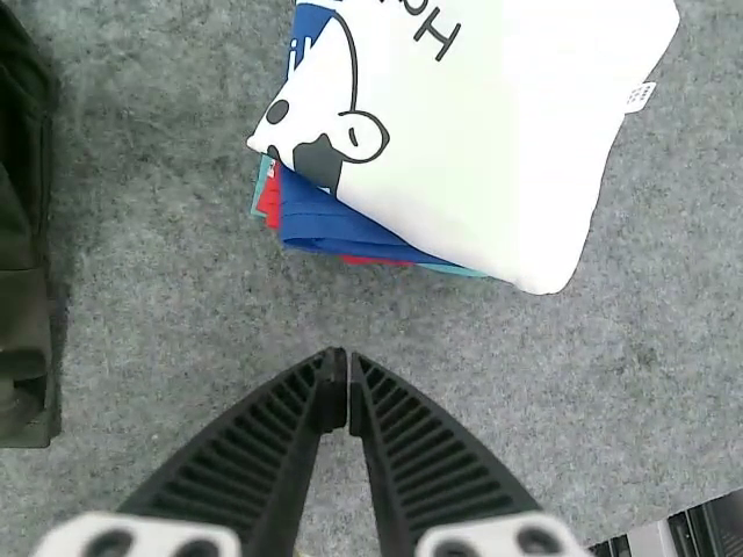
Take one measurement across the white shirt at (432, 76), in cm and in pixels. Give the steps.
Actual size ≈ 13.0 cm
Endpoints: (324, 31), (608, 151)
Size in the image = √((608 - 324)² + (151 - 31)²) = 308 px
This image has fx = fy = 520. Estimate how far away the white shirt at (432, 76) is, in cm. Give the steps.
Depth = focal length · actual size / size in the image = 520 · 13.0 / 308 = 21.9 cm
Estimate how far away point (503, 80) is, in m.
0.231
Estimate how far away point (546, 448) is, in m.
0.309
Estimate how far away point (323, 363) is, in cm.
13.0
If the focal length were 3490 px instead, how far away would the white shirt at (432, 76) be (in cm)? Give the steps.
Depth = focal length · actual size / size in the image = 3490 · 13.0 / 308 = 147.3 cm
